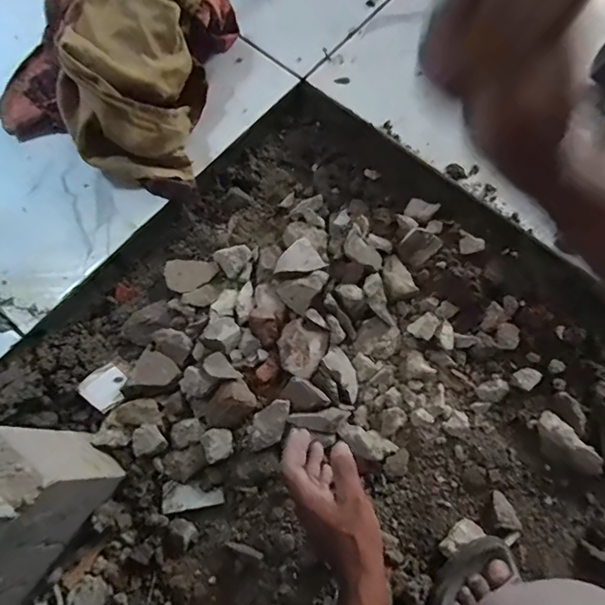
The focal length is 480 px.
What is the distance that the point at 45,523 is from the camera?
0.469 metres

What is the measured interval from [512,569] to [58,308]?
616 mm

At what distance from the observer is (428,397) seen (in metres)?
0.591

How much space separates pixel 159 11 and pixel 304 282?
0.369 meters

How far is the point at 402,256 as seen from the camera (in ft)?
2.063

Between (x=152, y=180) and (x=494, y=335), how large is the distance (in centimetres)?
49.2

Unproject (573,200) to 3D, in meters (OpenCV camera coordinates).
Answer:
(0.149, -0.056, 0.255)

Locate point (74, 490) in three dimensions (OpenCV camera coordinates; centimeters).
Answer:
(-22.1, 18.4, 47.4)

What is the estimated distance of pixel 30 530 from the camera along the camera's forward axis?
0.455 meters

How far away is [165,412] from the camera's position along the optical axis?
0.601 meters

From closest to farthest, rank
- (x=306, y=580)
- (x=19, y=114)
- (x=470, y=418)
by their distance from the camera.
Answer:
(x=306, y=580)
(x=470, y=418)
(x=19, y=114)

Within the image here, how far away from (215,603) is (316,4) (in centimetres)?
81.4

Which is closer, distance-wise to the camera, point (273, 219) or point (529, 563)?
point (529, 563)

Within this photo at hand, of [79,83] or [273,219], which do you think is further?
[273,219]

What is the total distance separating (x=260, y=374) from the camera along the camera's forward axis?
0.601m

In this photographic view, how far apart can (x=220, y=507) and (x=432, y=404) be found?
28.4 centimetres

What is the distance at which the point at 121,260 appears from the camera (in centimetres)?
64.6

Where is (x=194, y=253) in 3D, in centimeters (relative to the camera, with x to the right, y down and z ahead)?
(-14.9, -6.7, 67.2)

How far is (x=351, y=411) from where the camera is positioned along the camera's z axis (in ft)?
1.927

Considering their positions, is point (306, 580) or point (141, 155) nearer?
point (306, 580)

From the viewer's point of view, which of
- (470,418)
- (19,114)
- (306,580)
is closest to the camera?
(306,580)

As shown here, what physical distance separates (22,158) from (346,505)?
0.618 meters

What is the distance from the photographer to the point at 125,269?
64.8cm
